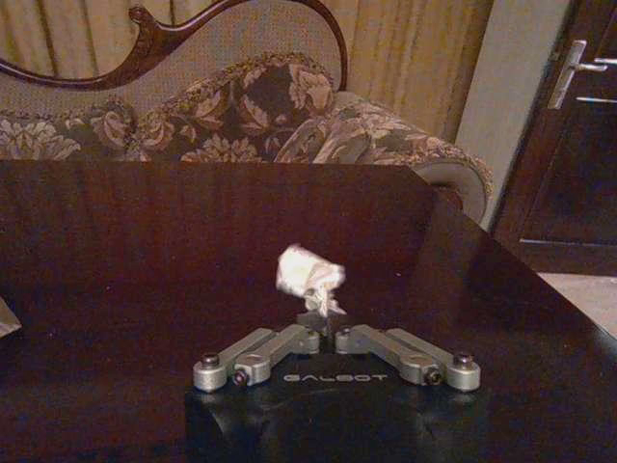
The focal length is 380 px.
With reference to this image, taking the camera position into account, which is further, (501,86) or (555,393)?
(501,86)

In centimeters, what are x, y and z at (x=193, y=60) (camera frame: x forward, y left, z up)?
(142.0, 42.1, 65.9)

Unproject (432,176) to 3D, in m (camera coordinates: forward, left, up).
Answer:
(0.914, -0.311, 0.141)

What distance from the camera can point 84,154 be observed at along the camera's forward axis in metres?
1.261

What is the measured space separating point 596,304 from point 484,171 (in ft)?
3.834

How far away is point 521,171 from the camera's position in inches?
62.40

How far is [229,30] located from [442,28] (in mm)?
1332

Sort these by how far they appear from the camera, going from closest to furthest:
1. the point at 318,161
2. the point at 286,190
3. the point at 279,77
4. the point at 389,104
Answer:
1. the point at 286,190
2. the point at 318,161
3. the point at 279,77
4. the point at 389,104

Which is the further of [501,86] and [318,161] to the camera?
[501,86]

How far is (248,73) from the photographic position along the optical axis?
1.277m

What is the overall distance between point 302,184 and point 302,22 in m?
1.248

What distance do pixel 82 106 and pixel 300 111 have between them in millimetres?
778

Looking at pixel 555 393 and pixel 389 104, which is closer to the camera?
pixel 555 393

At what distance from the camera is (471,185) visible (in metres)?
0.952

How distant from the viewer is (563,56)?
137.4cm

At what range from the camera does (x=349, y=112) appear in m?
1.326

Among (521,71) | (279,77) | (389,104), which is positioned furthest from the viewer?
(389,104)

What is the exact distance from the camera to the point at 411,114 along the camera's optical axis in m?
2.312

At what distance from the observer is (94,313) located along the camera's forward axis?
0.808ft

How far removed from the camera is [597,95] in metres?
1.412

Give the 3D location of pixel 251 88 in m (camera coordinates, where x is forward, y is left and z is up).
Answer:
(1.289, 0.182, 0.500)

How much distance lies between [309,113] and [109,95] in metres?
0.767

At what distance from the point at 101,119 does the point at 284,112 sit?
62.8cm
